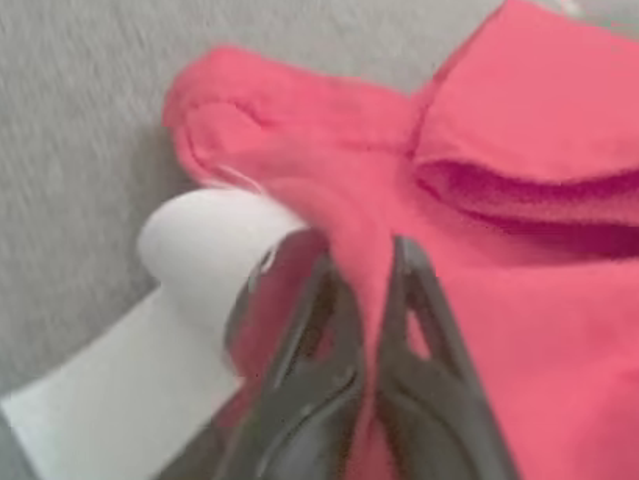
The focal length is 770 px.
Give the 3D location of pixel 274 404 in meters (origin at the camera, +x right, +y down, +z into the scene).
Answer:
(-0.004, 0.016, 0.077)

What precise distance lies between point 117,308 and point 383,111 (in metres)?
0.069

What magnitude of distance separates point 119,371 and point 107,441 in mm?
11

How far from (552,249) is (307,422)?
93 millimetres

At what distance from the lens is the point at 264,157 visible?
0.142 m

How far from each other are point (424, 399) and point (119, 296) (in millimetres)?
82

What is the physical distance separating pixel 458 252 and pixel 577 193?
0.092ft

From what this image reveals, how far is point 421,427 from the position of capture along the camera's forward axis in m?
0.073

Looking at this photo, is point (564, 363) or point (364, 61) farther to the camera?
point (364, 61)

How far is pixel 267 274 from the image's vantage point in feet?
0.338

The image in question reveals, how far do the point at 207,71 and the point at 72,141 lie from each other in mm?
30

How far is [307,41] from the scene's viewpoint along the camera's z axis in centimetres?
20.6

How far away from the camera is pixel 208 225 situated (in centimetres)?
11.1

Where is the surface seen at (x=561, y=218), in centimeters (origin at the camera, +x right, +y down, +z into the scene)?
(4.8, -0.4, 14.9)

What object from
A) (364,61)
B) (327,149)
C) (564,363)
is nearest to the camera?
(564,363)

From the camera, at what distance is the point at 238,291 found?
10.3 centimetres

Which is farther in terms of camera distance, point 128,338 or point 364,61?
point 364,61

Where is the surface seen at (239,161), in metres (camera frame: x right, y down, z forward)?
(-0.015, -0.014, 0.142)

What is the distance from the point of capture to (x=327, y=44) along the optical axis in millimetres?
210

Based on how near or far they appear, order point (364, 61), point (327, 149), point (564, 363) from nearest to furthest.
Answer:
point (564, 363)
point (327, 149)
point (364, 61)

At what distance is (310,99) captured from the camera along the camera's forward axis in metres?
0.162

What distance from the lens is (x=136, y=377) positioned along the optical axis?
12.5cm
